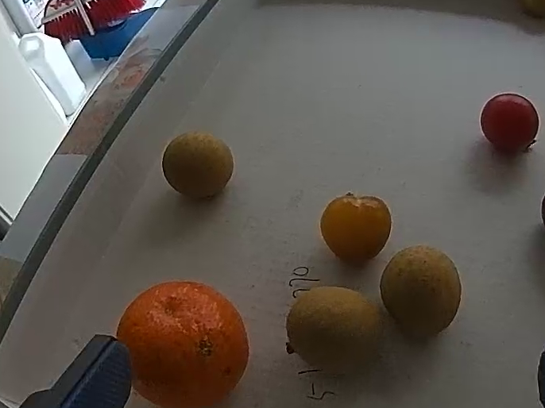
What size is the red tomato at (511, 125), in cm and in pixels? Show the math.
Real size ≈ 2.4 cm
Endpoints: (499, 94), (522, 153)
Size in the image = √((522 - 499)² + (153 - 94)²) = 63 px
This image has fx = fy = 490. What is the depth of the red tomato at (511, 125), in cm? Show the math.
Depth = focal length × real size / size in the image = 490 × 2.4 / 63 = 18.7 cm
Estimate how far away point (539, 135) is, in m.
0.193
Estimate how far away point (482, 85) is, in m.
0.213
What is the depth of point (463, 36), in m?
0.235
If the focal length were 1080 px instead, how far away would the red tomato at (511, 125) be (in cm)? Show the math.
Depth = focal length × real size / size in the image = 1080 × 2.4 / 63 = 41.1 cm
